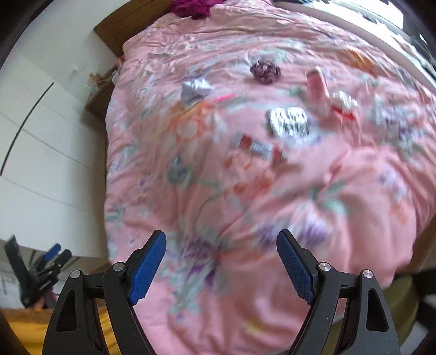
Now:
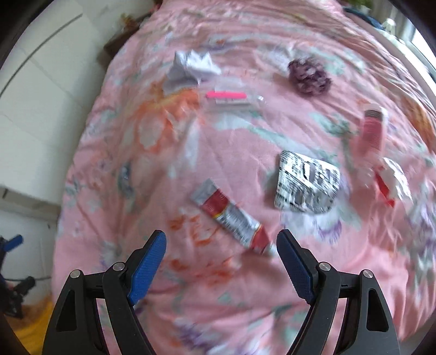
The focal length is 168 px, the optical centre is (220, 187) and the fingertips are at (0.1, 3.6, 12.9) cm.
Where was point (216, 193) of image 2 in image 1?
[244, 137]
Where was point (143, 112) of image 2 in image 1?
[176, 122]
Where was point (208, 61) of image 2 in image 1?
[204, 82]
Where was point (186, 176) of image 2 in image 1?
[225, 136]
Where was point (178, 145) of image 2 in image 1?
[212, 127]
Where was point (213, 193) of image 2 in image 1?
[242, 137]
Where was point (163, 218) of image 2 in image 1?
[219, 165]
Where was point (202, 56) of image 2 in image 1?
[201, 80]
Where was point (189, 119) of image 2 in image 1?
[211, 114]
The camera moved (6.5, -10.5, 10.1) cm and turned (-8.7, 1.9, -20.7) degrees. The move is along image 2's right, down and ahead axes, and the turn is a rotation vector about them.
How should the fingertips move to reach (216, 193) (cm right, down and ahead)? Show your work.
Match in image 1: (244, 137)
Lens distortion: small
Corrected for the turn = (244, 137) rotated by (8.7, -1.9, 20.7) degrees = (261, 120)
Shift in y = 120 − 193 = -73 px
Pixels from centre = 120 − 187 = -67 px
Depth = (focal length × move down − pixels from centre × move ahead) / shift = (168 × (-10.5) − (-67) × 10.1) / (-73) = (-1764 − (-676.7)) / (-73) = -1087.3 / (-73) = 14.9 cm
Right of the camera = (x − centre x) × depth / focal length = (216 − 220) × 14.9 / 168 = -0.4 cm
Down from the camera = (y − centre y) × depth / focal length = (193 − 187) × 14.9 / 168 = 0.5 cm
Offset = (right, down, depth) − fingertips = (-0.4, 0.5, 14.9) − (0.1, 3.6, 12.9) = (-0.5, -3.1, 2.0) cm
Between the fingers? no
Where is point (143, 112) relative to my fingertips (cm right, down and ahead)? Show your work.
Match in image 1: (176, 122)
Lens distortion: too large to triangulate
Depth ≈ 19.6 cm
Right of the camera ≈ -10.6 cm
Down from the camera ≈ -10.3 cm
Offset = (right, down, depth) − fingertips = (-10.6, -10.3, 19.6) − (0.1, 3.6, 12.9) = (-10.7, -13.9, 6.7) cm
Between the fingers? no
